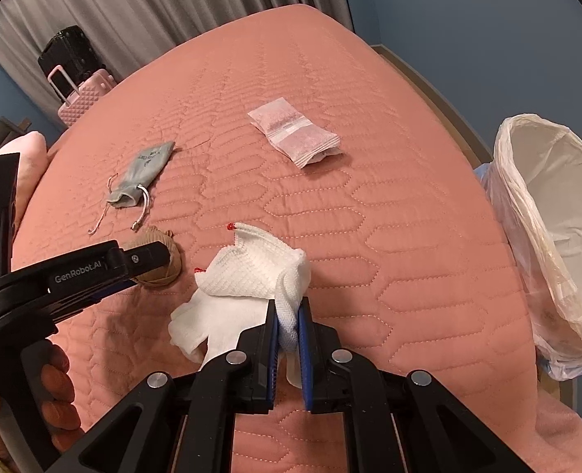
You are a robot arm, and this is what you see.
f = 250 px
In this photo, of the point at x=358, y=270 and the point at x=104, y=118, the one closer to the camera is the point at x=358, y=270.
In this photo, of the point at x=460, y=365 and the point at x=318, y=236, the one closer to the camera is the point at x=460, y=365.
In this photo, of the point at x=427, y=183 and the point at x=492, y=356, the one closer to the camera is the point at x=492, y=356.
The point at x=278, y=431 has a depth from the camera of 0.106m.
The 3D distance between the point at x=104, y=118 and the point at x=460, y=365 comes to 0.922m.
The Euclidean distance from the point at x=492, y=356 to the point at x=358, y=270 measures 0.097m.
